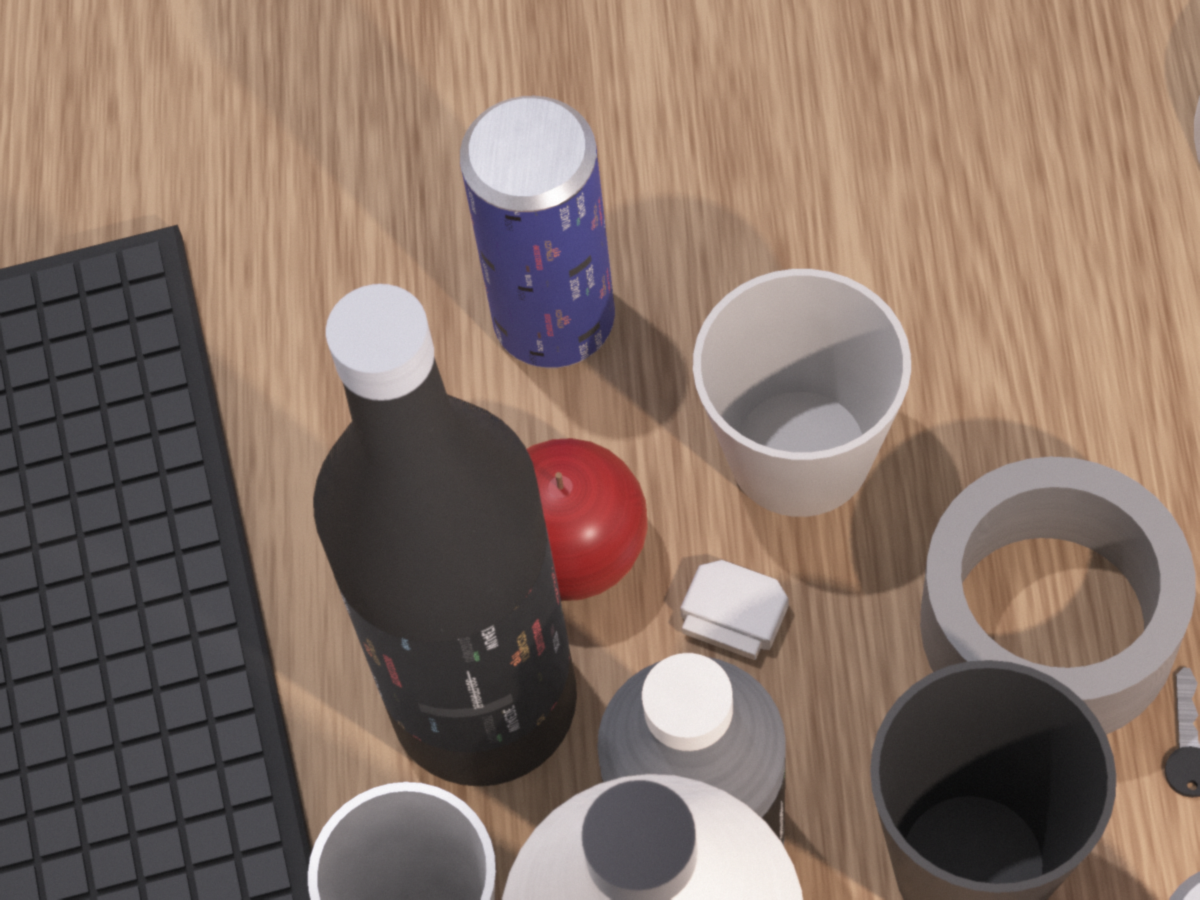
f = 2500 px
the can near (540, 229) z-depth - 966 mm
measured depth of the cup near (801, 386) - 1050 mm
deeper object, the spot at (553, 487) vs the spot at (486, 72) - the spot at (486, 72)
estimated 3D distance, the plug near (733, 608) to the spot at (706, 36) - 289 mm
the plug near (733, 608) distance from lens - 1002 mm
